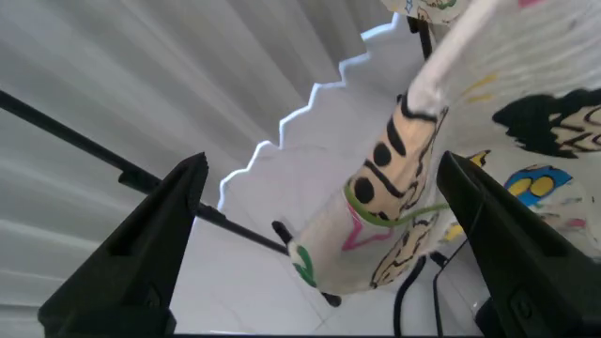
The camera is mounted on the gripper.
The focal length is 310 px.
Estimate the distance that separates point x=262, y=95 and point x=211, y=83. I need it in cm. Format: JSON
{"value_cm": 24.7}

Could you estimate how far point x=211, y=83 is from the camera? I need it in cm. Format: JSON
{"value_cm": 118.9}

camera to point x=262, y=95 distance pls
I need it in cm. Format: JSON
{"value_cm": 136.0}

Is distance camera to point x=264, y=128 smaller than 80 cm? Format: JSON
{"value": false}

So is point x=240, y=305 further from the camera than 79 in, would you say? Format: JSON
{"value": false}

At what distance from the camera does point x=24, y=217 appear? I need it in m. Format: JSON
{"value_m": 1.046}

